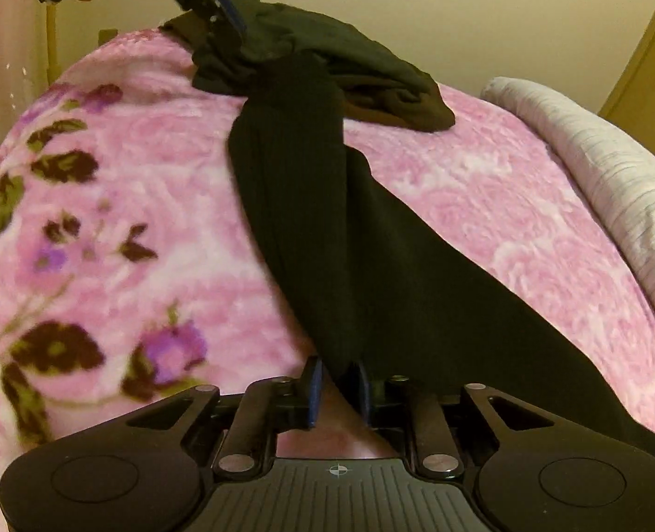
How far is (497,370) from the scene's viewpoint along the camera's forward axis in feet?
0.589

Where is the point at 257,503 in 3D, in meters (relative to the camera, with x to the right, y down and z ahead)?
(-0.012, 0.040, 0.047)

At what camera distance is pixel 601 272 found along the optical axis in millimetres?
366

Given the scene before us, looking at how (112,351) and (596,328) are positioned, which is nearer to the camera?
(112,351)

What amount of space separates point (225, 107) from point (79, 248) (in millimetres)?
203

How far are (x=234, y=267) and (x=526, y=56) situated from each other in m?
1.843

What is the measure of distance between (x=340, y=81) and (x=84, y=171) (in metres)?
0.270

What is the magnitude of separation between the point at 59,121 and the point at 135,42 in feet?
0.744

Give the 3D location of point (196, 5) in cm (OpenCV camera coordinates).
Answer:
(-10.6, -21.0, 20.3)

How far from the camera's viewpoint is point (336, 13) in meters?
1.100

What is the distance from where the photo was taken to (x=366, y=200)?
251 millimetres

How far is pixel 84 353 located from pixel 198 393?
96 millimetres

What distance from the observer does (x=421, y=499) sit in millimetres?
47

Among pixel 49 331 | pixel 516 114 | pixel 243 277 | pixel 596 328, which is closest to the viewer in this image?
pixel 49 331

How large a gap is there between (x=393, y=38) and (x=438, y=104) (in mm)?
1075

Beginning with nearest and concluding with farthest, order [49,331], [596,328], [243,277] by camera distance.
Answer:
1. [49,331]
2. [243,277]
3. [596,328]

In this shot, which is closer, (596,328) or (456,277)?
(456,277)

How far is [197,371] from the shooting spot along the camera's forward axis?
0.150 m

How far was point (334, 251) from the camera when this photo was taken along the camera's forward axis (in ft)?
0.668

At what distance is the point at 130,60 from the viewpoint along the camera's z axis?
12.37 inches

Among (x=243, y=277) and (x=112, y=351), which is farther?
(x=243, y=277)

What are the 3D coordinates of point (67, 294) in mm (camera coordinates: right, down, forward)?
(-140, 15, 146)

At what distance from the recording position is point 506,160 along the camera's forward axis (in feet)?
1.525
